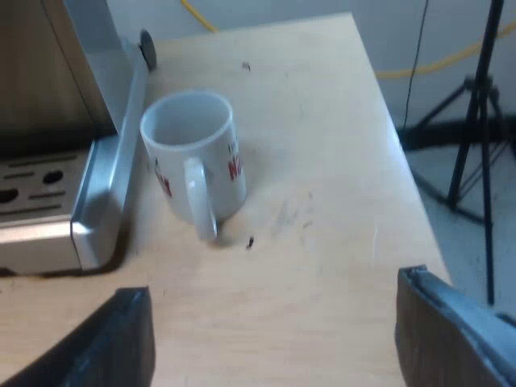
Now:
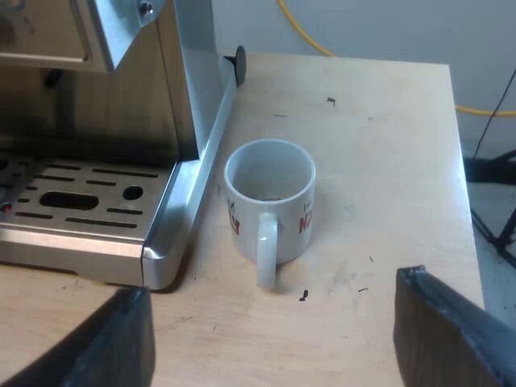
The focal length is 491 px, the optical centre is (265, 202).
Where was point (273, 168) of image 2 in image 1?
[194, 125]
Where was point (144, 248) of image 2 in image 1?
[73, 224]
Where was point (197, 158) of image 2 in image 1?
[116, 133]
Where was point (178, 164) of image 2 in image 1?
[96, 142]
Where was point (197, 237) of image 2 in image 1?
[133, 214]
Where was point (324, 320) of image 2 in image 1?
[274, 260]
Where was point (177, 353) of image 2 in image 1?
hidden
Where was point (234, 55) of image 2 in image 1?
[140, 42]
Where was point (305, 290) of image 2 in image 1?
[251, 237]
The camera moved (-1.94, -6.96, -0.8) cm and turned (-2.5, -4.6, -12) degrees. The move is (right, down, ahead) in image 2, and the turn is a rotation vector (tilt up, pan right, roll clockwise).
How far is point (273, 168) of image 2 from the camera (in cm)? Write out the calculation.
Match in image 1: (194, 125)
Lens distortion: small
Corrected for the turn = (194, 125) rotated by (2.5, 4.6, 12) degrees = (253, 95)
Shift in y = 95 - 168 = -73 px
Pixels from centre = 95 - 202 = -107 px
Depth = (focal length * move down - pixels from centre * move ahead) / shift = (491 * (-6.96) - (-107) * (-0.8)) / (-73) = (-3417.36 - 85.6) / (-73) = -3502.96 / (-73) = 48.0 cm
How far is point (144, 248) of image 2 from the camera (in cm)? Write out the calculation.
Match in image 1: (73, 224)
Lens distortion: small
Corrected for the turn = (73, 224) rotated by (2.5, 4.6, 12) degrees = (119, 167)
Shift in y = 167 - 248 = -81 px
Pixels from centre = 167 - 202 = -35 px
Depth = (focal length * move down - pixels from centre * move ahead) / shift = (491 * (-6.96) - (-35) * (-0.8)) / (-81) = (-3417.36 - 28) / (-81) = -3445.36 / (-81) = 42.5 cm
